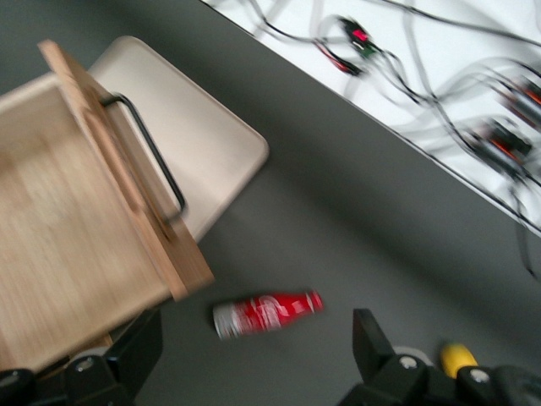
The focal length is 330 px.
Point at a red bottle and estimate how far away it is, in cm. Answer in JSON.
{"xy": [266, 313], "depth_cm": 58.2}
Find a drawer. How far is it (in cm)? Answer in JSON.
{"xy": [68, 253], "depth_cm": 37.5}
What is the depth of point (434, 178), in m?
0.634
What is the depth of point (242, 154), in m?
0.641
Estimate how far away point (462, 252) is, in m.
0.620
